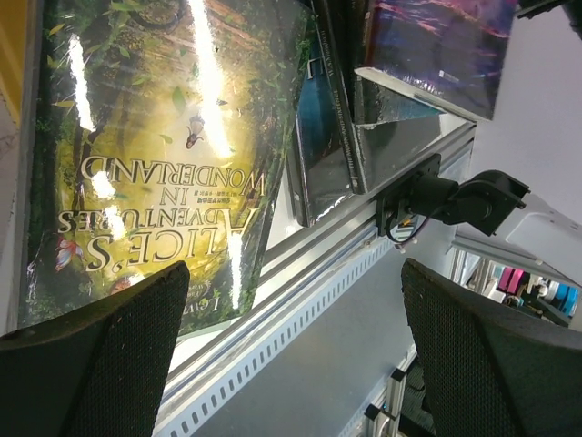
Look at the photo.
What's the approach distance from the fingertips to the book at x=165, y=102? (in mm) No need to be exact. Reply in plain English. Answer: The forward offset of the book at x=165, y=102 from the gripper's fingertips along the approach axis is 71mm.
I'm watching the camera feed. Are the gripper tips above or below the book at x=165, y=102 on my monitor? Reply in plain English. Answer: In the camera image, the gripper tips are below the book at x=165, y=102.
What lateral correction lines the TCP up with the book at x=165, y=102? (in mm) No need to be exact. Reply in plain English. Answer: Laterally, the book at x=165, y=102 lies away from the gripper tips by 61mm left.
